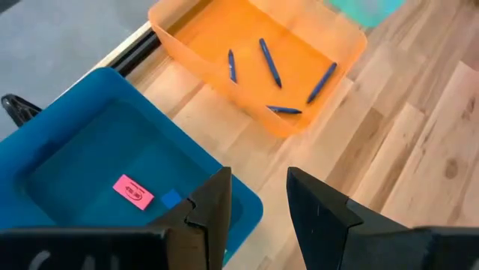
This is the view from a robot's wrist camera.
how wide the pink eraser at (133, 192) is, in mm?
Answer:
22 mm.
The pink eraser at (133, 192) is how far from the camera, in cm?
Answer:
30.0 cm.
